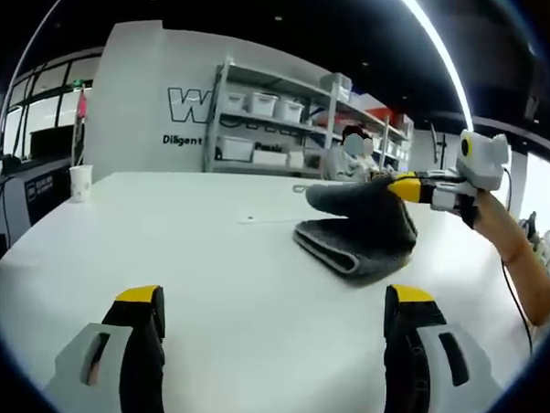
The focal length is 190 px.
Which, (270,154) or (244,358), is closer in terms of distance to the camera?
(244,358)

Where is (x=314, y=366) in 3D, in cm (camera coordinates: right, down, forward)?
(3.0, 12.0, 10.6)

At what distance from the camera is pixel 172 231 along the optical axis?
0.28m

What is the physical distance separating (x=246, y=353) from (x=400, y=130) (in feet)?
17.99

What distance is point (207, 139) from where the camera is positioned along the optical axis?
7.576ft

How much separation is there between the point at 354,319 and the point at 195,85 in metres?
2.73

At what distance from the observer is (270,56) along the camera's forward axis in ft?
7.63

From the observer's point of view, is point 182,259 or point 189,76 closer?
point 182,259

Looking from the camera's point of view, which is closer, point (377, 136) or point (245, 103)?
point (245, 103)

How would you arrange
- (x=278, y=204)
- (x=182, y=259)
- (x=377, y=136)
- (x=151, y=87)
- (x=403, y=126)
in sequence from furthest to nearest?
1. (x=403, y=126)
2. (x=377, y=136)
3. (x=151, y=87)
4. (x=278, y=204)
5. (x=182, y=259)

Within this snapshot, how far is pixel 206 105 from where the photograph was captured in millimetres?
2178

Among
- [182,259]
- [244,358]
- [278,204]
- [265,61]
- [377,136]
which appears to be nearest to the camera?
[244,358]

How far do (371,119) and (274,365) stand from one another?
147.55 inches

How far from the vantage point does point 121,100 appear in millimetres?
1540

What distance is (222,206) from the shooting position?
17.59 inches

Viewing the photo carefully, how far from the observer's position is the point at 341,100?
8.018ft

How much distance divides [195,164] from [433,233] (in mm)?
2528

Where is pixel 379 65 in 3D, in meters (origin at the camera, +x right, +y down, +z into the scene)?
(1.763, -2.357, 2.253)

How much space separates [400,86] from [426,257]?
13.523 feet

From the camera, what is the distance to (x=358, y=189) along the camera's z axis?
0.863 ft

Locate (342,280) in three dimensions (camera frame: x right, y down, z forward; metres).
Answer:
(0.085, 0.094, 0.223)

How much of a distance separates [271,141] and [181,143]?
130.4cm

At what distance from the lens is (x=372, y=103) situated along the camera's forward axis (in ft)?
12.07
